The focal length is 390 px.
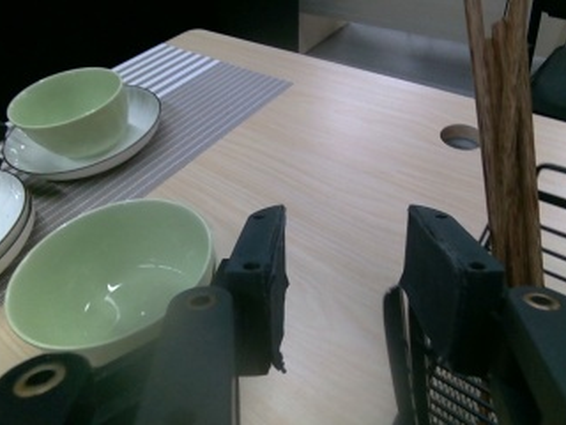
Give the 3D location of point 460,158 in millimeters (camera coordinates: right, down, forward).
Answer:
(192, -58, 401)

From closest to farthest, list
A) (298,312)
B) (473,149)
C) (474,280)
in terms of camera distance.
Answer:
(474,280), (298,312), (473,149)

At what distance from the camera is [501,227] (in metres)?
0.174

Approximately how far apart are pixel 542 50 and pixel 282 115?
1.303m

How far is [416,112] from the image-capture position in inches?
18.43

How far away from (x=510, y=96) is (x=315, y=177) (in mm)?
250

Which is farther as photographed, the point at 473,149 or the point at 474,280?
the point at 473,149

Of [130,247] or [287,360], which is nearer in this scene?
[287,360]

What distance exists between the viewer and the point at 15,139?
0.482 m

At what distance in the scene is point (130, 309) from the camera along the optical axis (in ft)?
0.971

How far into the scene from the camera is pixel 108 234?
296 mm

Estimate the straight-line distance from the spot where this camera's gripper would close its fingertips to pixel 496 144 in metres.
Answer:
0.112

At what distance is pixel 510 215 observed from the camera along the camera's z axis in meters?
0.178

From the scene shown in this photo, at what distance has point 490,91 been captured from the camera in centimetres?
18.0

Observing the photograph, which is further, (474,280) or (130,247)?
(130,247)

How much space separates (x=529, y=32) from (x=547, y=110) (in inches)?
6.90

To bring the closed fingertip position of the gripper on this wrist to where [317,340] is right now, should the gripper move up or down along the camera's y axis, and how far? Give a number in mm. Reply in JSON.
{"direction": "down", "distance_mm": 90}

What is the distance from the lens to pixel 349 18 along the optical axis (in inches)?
66.30

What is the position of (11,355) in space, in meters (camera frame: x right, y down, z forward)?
(-0.210, 0.111, 0.314)

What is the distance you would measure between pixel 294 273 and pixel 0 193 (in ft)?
1.053

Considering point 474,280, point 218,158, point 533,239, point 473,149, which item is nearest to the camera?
point 474,280

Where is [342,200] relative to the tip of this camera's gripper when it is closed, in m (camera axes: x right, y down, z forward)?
(0.042, -0.018, 0.269)

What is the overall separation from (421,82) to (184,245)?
5.627 feet

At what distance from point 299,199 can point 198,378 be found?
1.115 ft

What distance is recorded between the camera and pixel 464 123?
44.1 cm

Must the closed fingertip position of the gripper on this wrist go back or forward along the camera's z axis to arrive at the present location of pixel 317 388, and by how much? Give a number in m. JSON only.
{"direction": "forward", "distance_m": 0.152}

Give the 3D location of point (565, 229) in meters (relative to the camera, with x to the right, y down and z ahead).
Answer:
(0.251, 0.015, 0.321)
